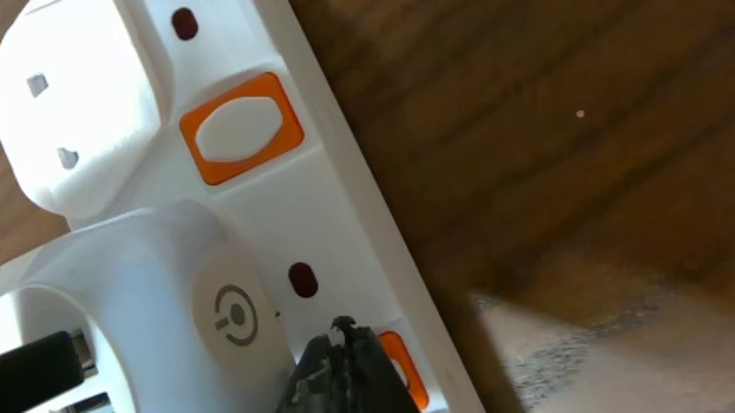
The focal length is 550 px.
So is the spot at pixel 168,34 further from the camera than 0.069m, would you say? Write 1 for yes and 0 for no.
1
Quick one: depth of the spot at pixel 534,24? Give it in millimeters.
Approximately 107mm.
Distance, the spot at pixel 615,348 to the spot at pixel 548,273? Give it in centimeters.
Somewhere around 1.9cm.
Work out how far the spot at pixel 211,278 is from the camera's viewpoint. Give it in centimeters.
Depth: 8.4cm.
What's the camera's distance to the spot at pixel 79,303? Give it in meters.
0.078m from the camera.
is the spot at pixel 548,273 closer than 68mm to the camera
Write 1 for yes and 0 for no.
0
